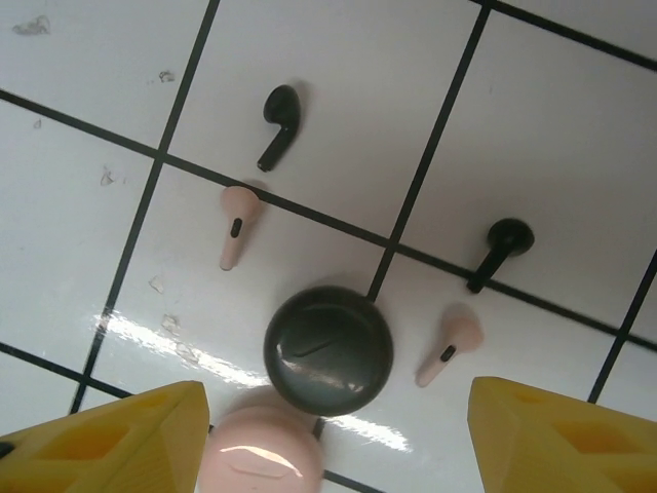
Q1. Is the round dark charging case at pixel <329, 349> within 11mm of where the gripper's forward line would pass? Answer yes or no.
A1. no

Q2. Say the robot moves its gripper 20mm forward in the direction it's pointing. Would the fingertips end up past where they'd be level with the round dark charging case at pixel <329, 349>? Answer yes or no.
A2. no

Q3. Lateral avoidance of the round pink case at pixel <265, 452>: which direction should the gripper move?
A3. right

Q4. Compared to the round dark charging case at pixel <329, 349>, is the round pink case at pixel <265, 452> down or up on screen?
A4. down

